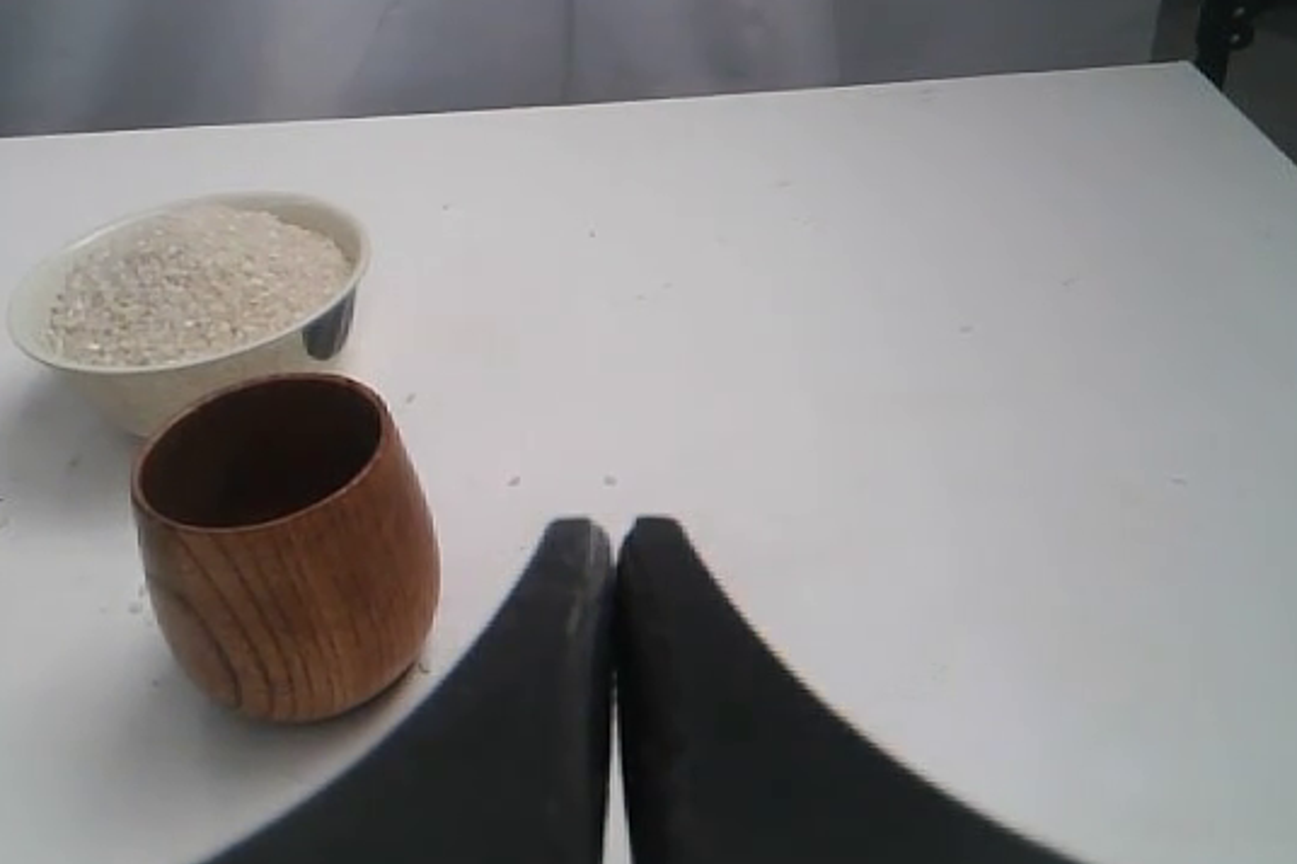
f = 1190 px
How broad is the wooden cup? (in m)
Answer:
0.072 m.
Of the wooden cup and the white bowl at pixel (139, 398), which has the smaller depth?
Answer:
The wooden cup.
